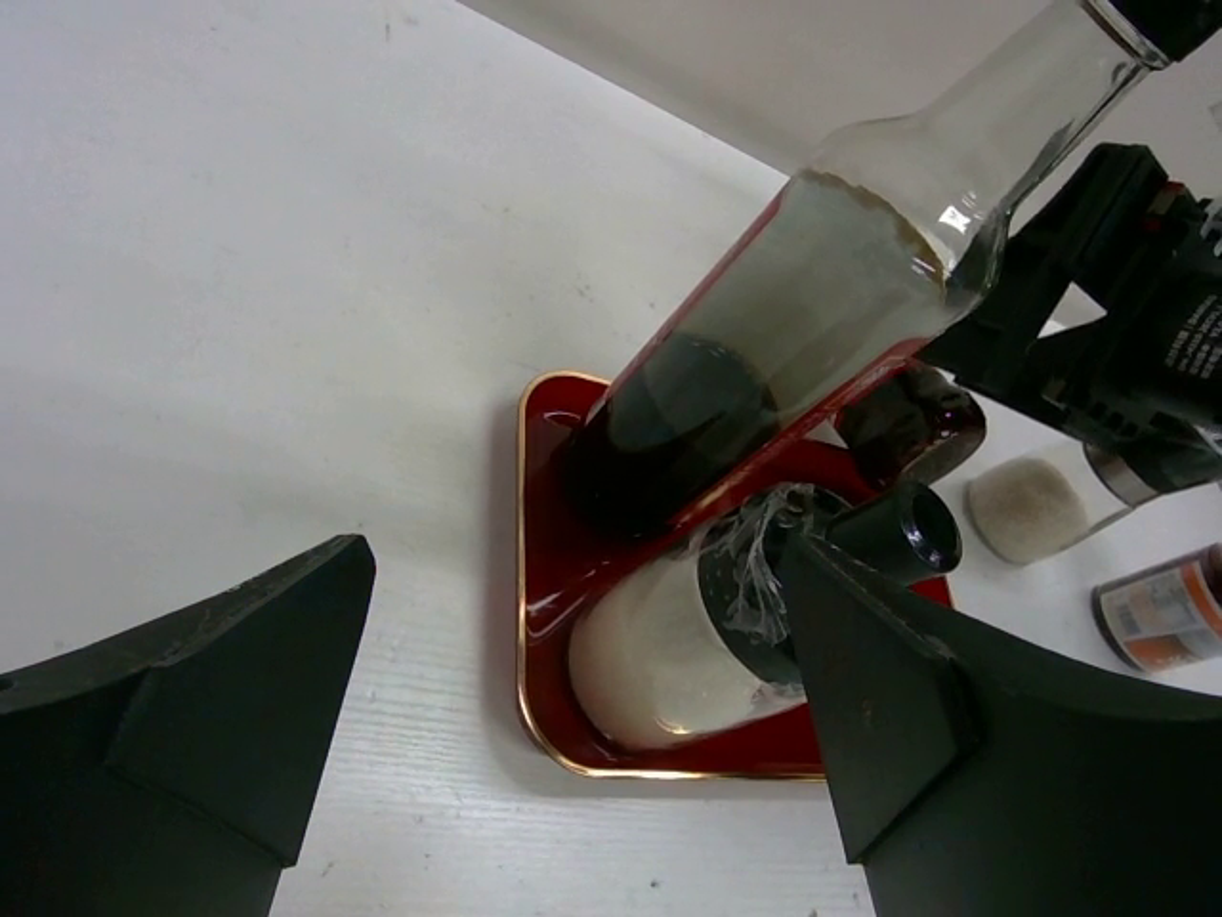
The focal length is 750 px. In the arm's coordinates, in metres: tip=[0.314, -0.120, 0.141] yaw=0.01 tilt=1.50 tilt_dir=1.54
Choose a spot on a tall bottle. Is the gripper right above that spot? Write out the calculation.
Tall bottle: at (881, 243)
Going straight down, the gripper lands at: (388, 721)
Offset right in the image ≈ 0.066 m
Offset up in the image ≈ 0.087 m
Image right, in the arm's axes = (cos(yaw), sin(yaw)) = (cos(0.01), sin(0.01)) = (1.000, 0.010)
Image up, in the arm's axes = (-sin(yaw), cos(yaw)) = (-0.010, 1.000)
Move = offset right · image right + offset up · image up = 0.066 · (1.000, 0.010) + 0.087 · (-0.010, 1.000) = (0.065, 0.088) m
Goal = tip + move = (0.314, -0.120) + (0.065, 0.088) = (0.379, -0.032) m
Length of the move = √(0.065² + 0.088²) = 0.109 m
Lined up (within 0.02 m)? 0.109 ≥ 0.02, so no
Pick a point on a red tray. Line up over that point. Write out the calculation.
Red tray: at (569, 564)
Going straight down, the gripper lands at: (388, 721)
Offset right in the image ≈ 0.061 m
Offset up in the image ≈ 0.068 m
Image right, in the arm's axes = (cos(yaw), sin(yaw)) = (cos(0.01), sin(0.01)) = (1.000, 0.010)
Image up, in the arm's axes = (-sin(yaw), cos(yaw)) = (-0.010, 1.000)
Move = offset right · image right + offset up · image up = 0.061 · (1.000, 0.010) + 0.068 · (-0.010, 1.000) = (0.060, 0.069) m
Goal = tip + move = (0.314, -0.120) + (0.060, 0.069) = (0.374, -0.051) m
Length of the move = √(0.060² + 0.069²) = 0.091 m
Lined up already (within 0.02 m)? 0.091 ≥ 0.02, so no
